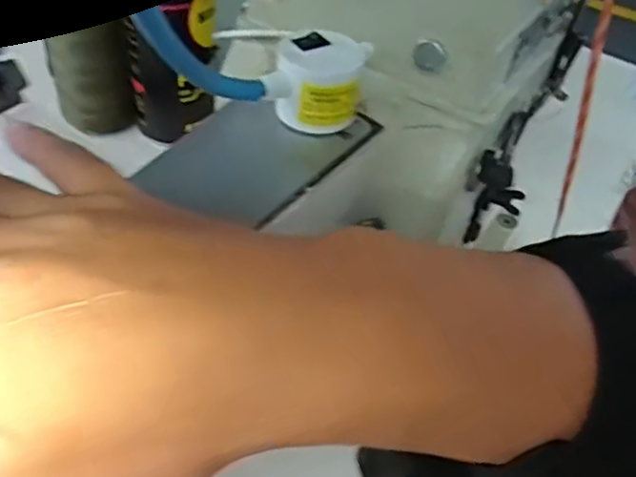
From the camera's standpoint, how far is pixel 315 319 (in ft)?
0.477

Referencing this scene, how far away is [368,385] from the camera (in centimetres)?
14.3

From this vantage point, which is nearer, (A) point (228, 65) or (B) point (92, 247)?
(B) point (92, 247)

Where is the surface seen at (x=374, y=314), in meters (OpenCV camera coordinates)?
(0.013, 0.018, 0.147)

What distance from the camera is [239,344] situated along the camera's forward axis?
142 mm

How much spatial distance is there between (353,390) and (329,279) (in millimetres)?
26

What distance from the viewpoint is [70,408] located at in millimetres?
137

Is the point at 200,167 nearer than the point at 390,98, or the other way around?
the point at 200,167

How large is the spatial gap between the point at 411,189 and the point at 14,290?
193 millimetres

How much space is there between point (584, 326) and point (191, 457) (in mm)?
102

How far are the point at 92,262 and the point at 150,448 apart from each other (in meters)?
0.048

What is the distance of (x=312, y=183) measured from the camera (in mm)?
250

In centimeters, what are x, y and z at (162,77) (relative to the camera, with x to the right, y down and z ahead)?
(-11.4, -11.8, 45.7)

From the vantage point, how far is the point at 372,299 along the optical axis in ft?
0.488

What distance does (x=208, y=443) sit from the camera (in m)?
0.144

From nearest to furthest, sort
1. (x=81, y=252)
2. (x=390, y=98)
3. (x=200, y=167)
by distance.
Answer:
(x=81, y=252) → (x=200, y=167) → (x=390, y=98)

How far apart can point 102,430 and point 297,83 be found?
6.37 inches

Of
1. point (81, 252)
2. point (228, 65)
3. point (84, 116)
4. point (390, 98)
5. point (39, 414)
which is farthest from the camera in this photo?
point (84, 116)

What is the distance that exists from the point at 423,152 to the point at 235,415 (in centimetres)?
18.0

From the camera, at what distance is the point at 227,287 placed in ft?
0.487

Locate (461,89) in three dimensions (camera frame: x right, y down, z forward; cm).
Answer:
(6.5, -6.8, 28.3)

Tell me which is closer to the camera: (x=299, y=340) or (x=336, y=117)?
(x=299, y=340)

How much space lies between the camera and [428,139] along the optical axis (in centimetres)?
28.6
